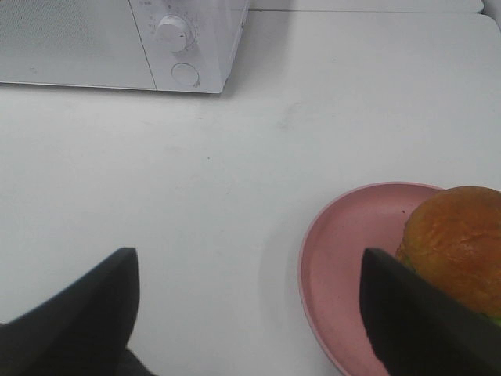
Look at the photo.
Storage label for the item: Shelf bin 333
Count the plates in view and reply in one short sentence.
There is one plate.
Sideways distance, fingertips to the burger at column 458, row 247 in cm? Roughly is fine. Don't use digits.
right: fifteen centimetres
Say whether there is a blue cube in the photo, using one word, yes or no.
No
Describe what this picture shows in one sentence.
A toy-like burger sits on a pink plate on a white surface, with a grey object with round knobs at the top left and dark gripper fingers at the bottom edge.
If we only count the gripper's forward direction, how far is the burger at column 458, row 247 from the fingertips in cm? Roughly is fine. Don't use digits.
fourteen centimetres
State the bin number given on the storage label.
Bin 333
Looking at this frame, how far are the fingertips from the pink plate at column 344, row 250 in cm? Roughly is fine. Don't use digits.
twenty-seven centimetres
